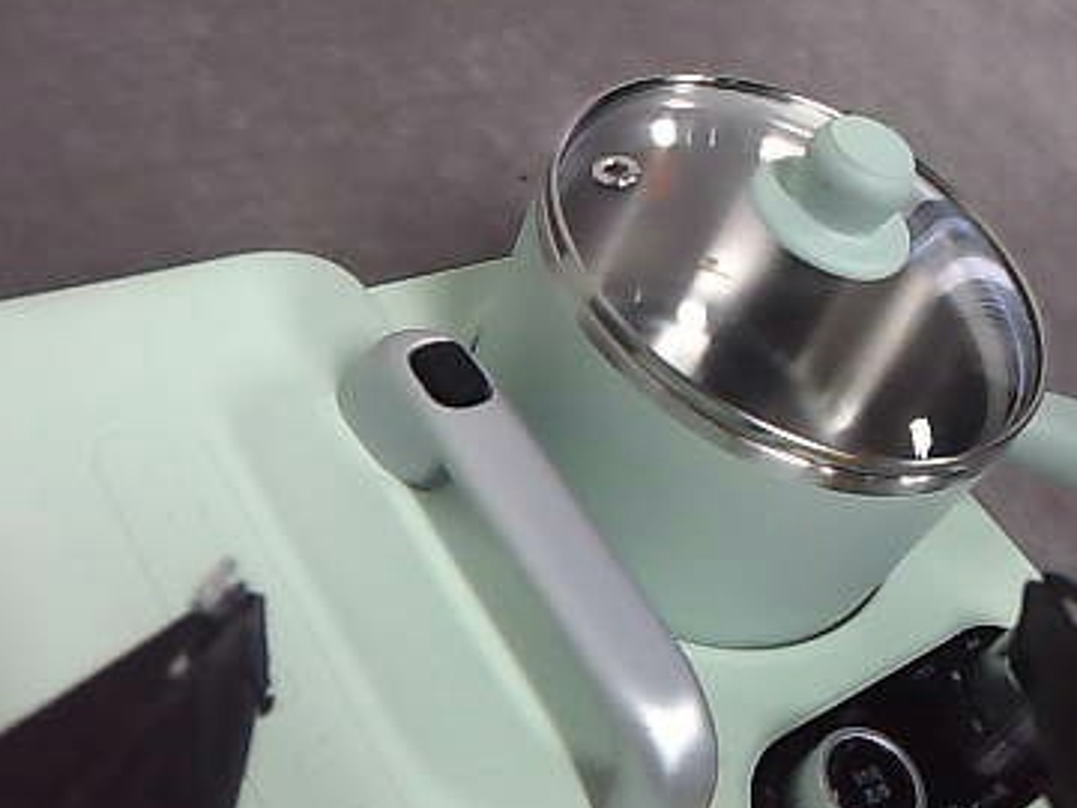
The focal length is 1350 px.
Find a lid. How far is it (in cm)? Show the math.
Location: (785, 279)
Endpoints: (583, 113), (1001, 443)
Apparent size = √((1001 - 583)² + (443 - 113)²) = 533 px
Physical size ≈ 15.4 cm
Depth = focal length × physical size / apparent size = 1350 × 15.4 / 533 = 39.0 cm
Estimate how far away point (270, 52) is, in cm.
60.6
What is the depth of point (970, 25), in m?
0.893
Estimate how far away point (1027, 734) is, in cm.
40.8
